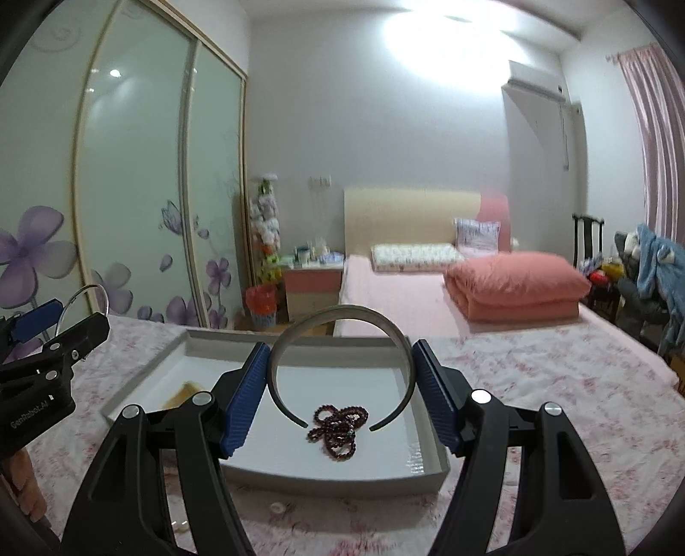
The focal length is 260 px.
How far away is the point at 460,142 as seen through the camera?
1915mm

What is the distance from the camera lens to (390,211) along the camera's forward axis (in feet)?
6.778

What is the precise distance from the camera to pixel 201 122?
1365mm

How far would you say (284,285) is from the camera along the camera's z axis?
208.1 centimetres

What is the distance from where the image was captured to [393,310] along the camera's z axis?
3.994 feet

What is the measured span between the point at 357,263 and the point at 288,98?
5.238ft

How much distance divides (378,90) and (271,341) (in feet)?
7.584

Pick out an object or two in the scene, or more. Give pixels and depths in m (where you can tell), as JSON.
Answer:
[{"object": "dark red bead string", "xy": [338, 430]}, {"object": "floral-cloth table", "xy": [557, 385], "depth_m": 0.227}, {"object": "grey headband", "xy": [343, 312], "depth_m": 0.119}]

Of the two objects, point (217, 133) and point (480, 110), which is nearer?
point (217, 133)

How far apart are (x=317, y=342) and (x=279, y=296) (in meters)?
1.814

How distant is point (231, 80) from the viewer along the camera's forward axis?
161.6 cm

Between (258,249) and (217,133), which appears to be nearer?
(217,133)

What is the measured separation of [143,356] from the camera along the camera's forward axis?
319 millimetres

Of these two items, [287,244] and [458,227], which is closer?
[458,227]

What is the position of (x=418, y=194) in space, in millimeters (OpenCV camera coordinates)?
(618, -677, 2018)

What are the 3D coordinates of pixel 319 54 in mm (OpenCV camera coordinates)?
(-214, -2054, 1768)

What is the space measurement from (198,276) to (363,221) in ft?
4.313

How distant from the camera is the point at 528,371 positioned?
26.8 cm
